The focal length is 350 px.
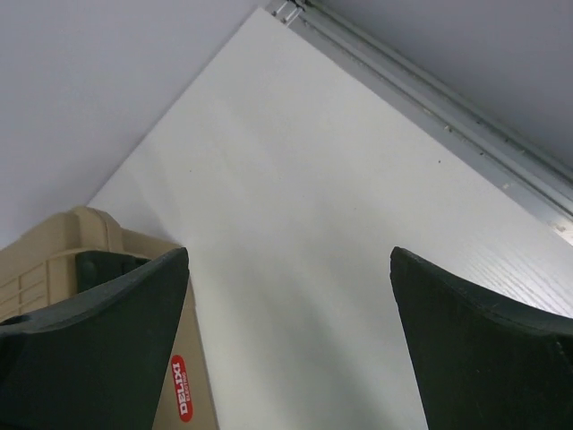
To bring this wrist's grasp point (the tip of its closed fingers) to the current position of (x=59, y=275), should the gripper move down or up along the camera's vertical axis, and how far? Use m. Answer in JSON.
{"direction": "down", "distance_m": 0.042}

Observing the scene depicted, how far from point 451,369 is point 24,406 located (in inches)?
3.80

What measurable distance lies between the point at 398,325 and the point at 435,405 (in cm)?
31.7

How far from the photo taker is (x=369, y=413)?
15.59 inches

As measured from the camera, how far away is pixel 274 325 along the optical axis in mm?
467

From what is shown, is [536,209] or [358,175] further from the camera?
[358,175]

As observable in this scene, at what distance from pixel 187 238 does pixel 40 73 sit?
12.31 inches

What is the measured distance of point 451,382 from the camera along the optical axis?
0.306 ft

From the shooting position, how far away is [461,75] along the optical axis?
442 mm

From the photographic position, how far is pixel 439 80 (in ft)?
1.583

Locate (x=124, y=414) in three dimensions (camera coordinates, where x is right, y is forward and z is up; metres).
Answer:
(-0.045, 0.094, -0.054)

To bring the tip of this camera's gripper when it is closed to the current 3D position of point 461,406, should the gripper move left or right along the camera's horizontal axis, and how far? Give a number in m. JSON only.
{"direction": "right", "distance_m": 0.045}

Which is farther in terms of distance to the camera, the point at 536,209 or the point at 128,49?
the point at 128,49

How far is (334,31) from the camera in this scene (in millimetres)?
565

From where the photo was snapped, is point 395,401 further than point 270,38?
No

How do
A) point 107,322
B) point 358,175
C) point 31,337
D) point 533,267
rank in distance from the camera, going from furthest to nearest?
point 358,175 > point 533,267 > point 107,322 > point 31,337

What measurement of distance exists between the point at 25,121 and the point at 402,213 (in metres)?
0.565

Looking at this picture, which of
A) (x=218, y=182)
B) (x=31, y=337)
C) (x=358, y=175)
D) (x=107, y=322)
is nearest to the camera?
(x=31, y=337)

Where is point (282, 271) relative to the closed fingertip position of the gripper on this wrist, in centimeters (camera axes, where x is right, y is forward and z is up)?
(-1.0, 33.0, -5.8)

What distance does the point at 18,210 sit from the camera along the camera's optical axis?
2.035ft

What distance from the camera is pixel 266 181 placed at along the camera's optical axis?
0.526 metres

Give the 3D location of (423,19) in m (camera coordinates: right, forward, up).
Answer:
(0.161, 0.423, 0.242)

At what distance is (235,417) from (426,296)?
0.442m

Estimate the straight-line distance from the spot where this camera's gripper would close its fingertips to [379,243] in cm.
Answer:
30.5

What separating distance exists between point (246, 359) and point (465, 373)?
1.409 feet

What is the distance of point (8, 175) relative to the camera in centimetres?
56.6

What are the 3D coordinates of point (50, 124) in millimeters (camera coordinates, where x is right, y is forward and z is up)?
(-381, 549, 148)
